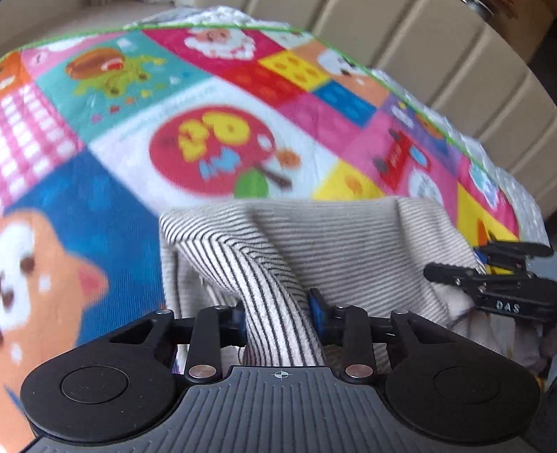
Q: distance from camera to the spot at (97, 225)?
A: Depth: 6.6 inches.
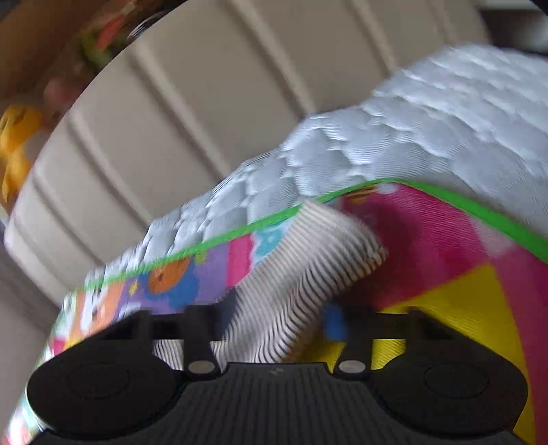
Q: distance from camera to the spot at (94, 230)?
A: Depth: 18.5 inches.
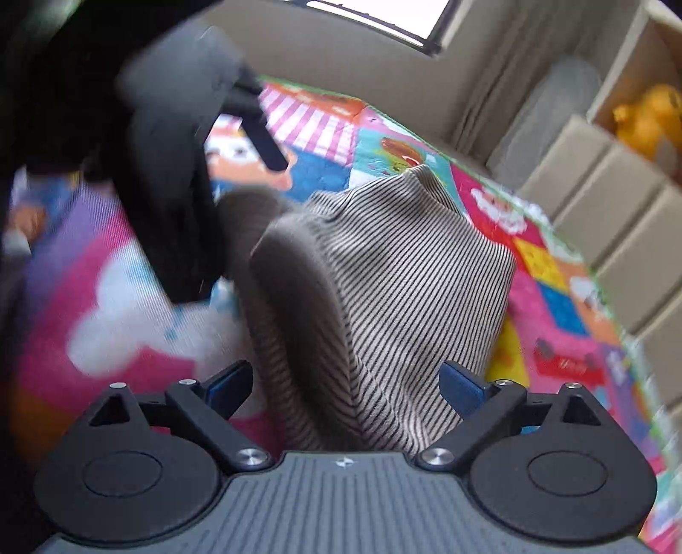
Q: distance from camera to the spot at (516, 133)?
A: Depth: 48.8 inches.
